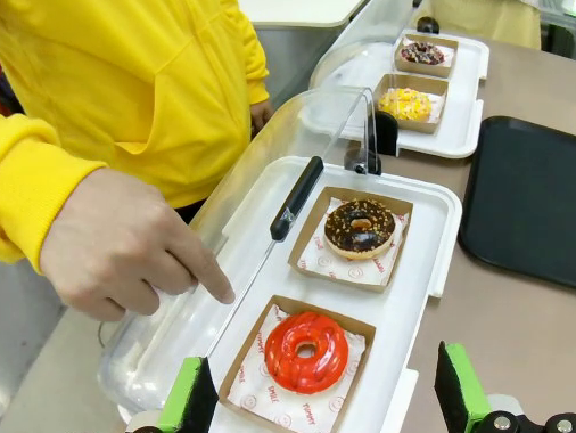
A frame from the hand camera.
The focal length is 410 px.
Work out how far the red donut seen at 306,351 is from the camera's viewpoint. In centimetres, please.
Approx. 44.3 centimeters
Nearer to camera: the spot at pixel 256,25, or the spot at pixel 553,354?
The spot at pixel 553,354
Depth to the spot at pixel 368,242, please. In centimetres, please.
Approx. 51.6 centimeters
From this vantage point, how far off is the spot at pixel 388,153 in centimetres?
Approx. 66.4 centimeters
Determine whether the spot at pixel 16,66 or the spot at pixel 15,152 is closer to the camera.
The spot at pixel 15,152
